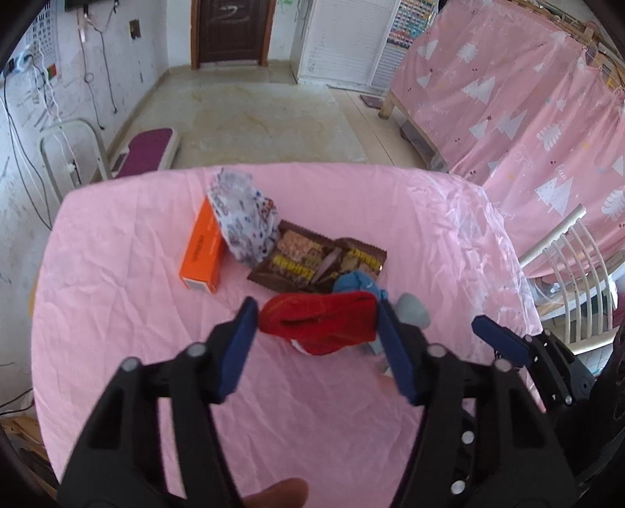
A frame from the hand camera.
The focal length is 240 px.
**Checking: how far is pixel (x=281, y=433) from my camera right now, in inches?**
4.6

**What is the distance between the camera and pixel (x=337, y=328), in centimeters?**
10.8

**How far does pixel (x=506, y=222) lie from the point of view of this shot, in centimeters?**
94.5

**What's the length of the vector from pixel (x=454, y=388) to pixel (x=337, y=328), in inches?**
2.4

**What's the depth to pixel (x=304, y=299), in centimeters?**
10.6

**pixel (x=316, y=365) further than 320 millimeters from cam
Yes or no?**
no

